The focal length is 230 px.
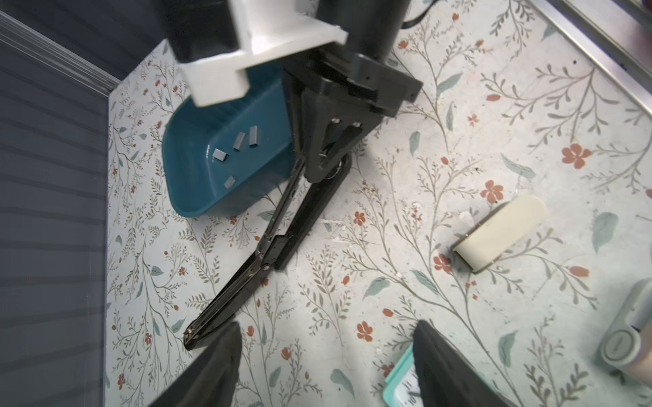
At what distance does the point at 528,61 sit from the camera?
21.4 cm

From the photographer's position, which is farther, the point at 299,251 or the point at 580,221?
the point at 299,251

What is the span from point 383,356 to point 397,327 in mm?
29

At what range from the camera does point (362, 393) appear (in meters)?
0.213

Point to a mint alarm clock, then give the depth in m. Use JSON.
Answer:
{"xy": [401, 381], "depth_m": 0.181}

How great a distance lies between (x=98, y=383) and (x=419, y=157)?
604mm

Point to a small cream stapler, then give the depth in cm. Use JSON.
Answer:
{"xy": [501, 232], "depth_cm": 16.6}

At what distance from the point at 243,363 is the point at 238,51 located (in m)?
0.297

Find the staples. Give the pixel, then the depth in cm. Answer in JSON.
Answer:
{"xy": [239, 141], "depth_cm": 33.7}

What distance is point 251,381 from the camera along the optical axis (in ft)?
0.855

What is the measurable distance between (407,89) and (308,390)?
0.890ft

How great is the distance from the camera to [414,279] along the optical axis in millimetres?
215

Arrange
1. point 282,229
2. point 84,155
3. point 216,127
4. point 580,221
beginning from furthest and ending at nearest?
point 84,155 > point 216,127 > point 282,229 > point 580,221

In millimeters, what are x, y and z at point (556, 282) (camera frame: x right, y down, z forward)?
(176, 57, 175)

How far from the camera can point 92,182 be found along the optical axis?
50.3 cm

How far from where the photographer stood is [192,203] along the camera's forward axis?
298mm

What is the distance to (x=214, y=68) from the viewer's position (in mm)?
111

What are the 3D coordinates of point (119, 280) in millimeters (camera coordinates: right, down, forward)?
(-363, 126, 400)

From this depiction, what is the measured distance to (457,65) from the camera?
239mm
